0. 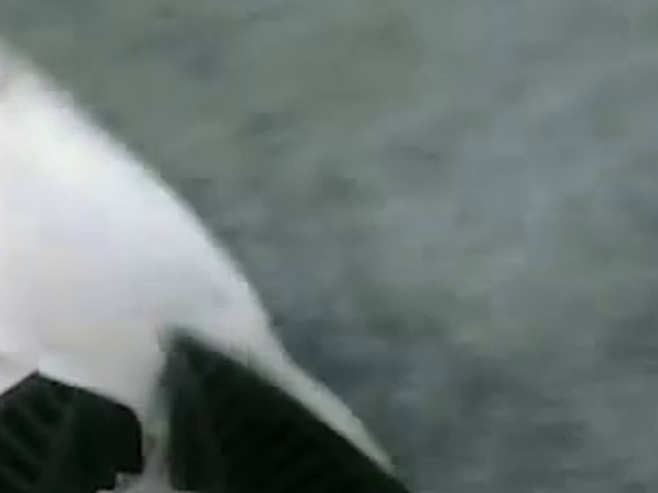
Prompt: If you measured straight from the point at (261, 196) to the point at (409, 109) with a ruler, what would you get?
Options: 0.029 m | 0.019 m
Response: 0.019 m

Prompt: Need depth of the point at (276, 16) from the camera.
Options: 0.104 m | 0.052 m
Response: 0.104 m

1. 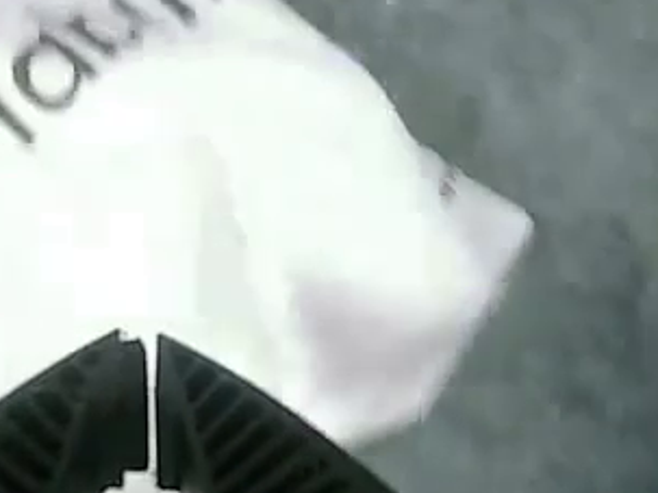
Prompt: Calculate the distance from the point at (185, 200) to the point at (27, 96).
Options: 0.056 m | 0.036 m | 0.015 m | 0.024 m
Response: 0.036 m

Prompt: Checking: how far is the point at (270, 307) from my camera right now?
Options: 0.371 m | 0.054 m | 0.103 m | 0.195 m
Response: 0.195 m

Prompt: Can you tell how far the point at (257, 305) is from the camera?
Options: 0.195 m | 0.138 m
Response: 0.195 m

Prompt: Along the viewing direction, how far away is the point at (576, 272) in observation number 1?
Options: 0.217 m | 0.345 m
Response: 0.217 m

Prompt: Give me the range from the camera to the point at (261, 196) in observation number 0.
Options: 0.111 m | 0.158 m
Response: 0.111 m

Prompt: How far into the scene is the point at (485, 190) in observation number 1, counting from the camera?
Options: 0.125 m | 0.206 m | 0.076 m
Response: 0.206 m

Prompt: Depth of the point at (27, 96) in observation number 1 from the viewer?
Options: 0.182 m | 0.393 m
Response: 0.182 m

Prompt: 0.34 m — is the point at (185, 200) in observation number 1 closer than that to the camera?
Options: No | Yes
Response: Yes

